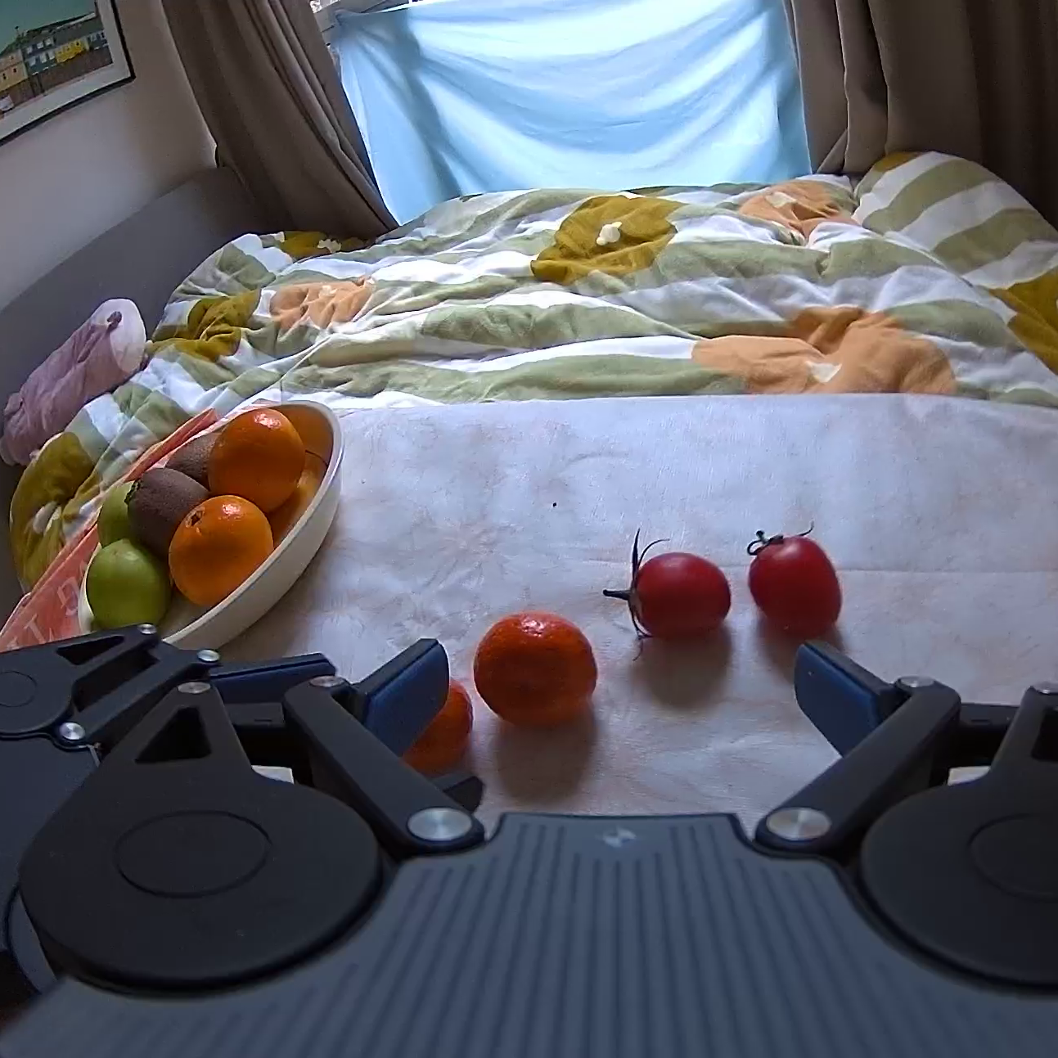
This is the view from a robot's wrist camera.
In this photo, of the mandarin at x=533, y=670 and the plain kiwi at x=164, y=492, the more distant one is the plain kiwi.
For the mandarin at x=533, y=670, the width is 1.6 in.
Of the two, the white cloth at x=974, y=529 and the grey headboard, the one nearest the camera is the white cloth.
